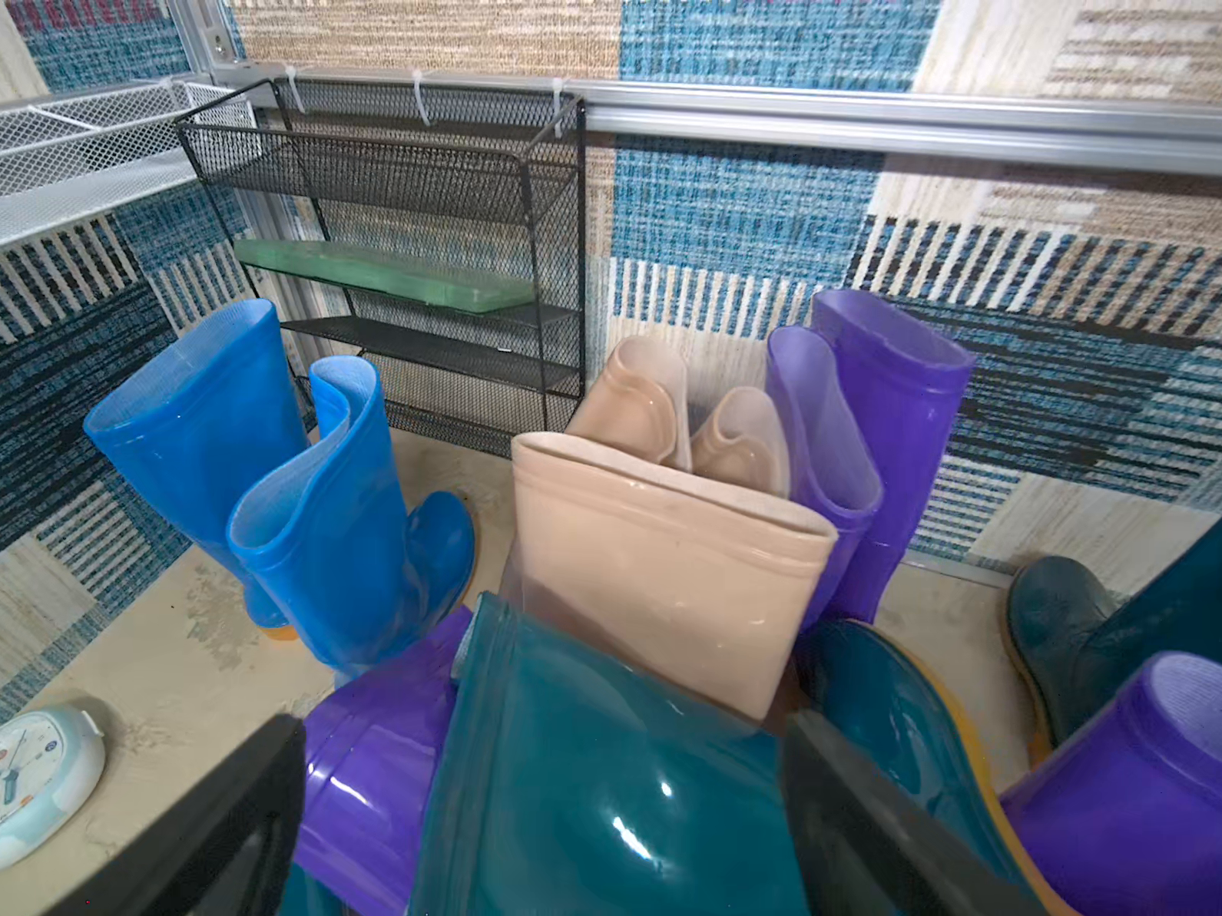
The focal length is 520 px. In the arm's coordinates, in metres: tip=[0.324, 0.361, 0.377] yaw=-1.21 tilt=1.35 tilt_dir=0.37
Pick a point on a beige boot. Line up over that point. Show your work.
Beige boot: pixel (672, 564)
Going straight down, the gripper lands at: (557, 901)
Error right in the image ≈ 0.058 m
Error up in the image ≈ 0.127 m
Image right, in the arm's axes = (cos(yaw), sin(yaw)) = (cos(-1.21), sin(-1.21)) = (0.353, -0.936)
Image up, in the arm's axes = (-sin(yaw), cos(yaw)) = (0.936, 0.353)
Move = error right × image right + error up × image up = 0.058 × (0.353, -0.936) + 0.127 × (0.936, 0.353) = (0.139, -0.009) m
Goal = tip + move = (0.324, 0.361) + (0.139, -0.009) = (0.463, 0.352) m
Length of the move = √(0.139² + (-0.009)²) = 0.139 m
Already lined up (within 0.02 m)? 0.139 ≥ 0.02, so no
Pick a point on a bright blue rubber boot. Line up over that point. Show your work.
Bright blue rubber boot: pixel (360, 567)
Going straight down, the gripper lands at: (557, 901)
Error right in the image ≈ -0.136 m
Error up in the image ≈ 0.191 m
Image right, in the arm's axes = (cos(yaw), sin(yaw)) = (cos(-1.21), sin(-1.21)) = (0.353, -0.936)
Image up, in the arm's axes = (-sin(yaw), cos(yaw)) = (0.936, 0.353)
Move = error right × image right + error up × image up = -0.136 × (0.353, -0.936) + 0.191 × (0.936, 0.353) = (0.131, 0.195) m
Goal = tip + move = (0.324, 0.361) + (0.131, 0.195) = (0.455, 0.556) m
Length of the move = √(0.131² + 0.195²) = 0.235 m
Already lined up (within 0.02 m)? 0.235 ≥ 0.02, so no
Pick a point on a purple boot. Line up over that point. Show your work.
Purple boot: pixel (1148, 817)
Going straight down, the gripper lands at: (557, 901)
Error right in the image ≈ 0.222 m
Error up in the image ≈ 0.032 m
Image right, in the arm's axes = (cos(yaw), sin(yaw)) = (cos(-1.21), sin(-1.21)) = (0.353, -0.936)
Image up, in the arm's axes = (-sin(yaw), cos(yaw)) = (0.936, 0.353)
Move = error right × image right + error up × image up = 0.222 × (0.353, -0.936) + 0.032 × (0.936, 0.353) = (0.108, -0.196) m
Goal = tip + move = (0.324, 0.361) + (0.108, -0.196) = (0.432, 0.165) m
Length of the move = √(0.108² + (-0.196)²) = 0.224 m
Already lined up (within 0.02 m)? 0.224 ≥ 0.02, so no
